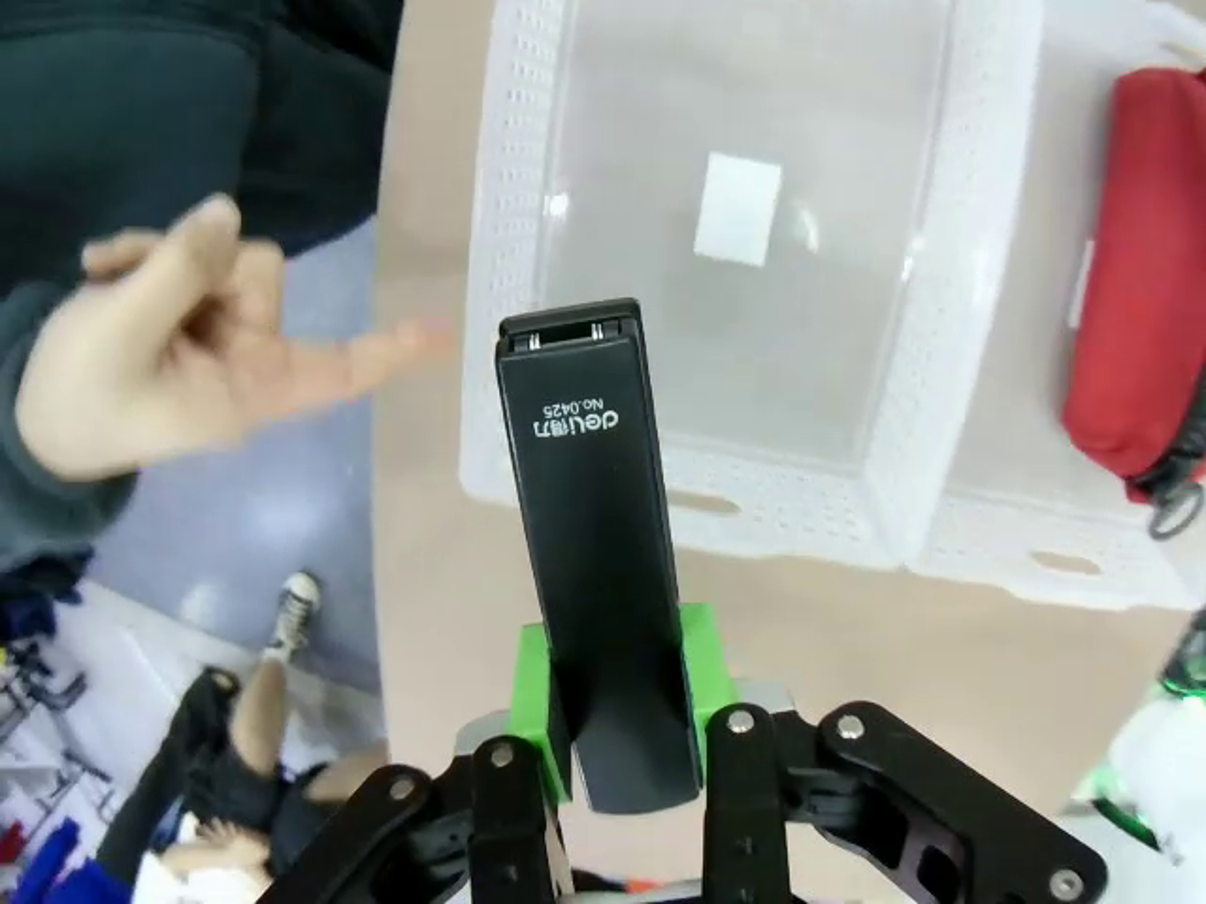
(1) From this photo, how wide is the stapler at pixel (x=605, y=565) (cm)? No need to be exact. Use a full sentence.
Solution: The stapler at pixel (x=605, y=565) has a width of 3 cm.
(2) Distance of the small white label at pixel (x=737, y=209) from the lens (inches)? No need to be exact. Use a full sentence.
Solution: The range from the camera to the small white label at pixel (x=737, y=209) is 12 in.
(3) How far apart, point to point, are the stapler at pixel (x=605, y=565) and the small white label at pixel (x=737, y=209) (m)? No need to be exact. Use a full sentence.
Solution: The direct distance between the stapler at pixel (x=605, y=565) and the small white label at pixel (x=737, y=209) works out to 0.24 m.
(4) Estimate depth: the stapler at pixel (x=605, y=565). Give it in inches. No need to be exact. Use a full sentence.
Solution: In this image, the depth of the stapler at pixel (x=605, y=565) is roughly 5 in.
